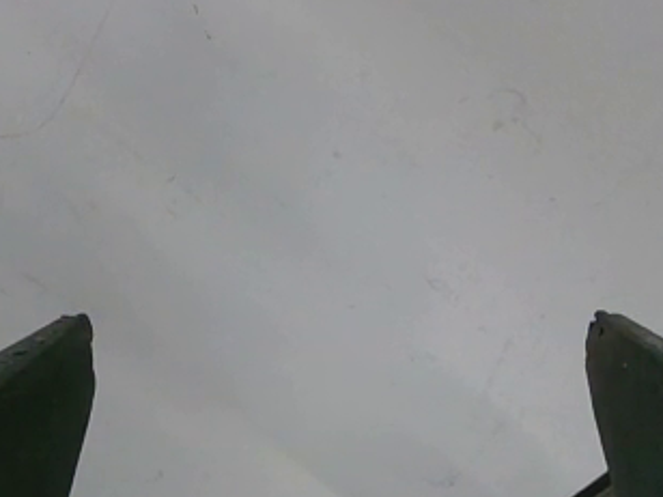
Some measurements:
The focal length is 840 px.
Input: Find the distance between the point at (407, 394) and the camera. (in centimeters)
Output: Approx. 40.0 centimeters
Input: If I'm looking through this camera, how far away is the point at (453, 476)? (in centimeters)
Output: Approx. 41.6 centimeters
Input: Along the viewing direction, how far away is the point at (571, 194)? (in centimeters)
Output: Approx. 34.1 centimeters
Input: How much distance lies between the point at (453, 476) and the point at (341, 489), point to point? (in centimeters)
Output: Approx. 6.0 centimeters
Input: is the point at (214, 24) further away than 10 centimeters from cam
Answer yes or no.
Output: Yes
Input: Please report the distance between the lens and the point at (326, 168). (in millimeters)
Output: Approx. 360 millimeters
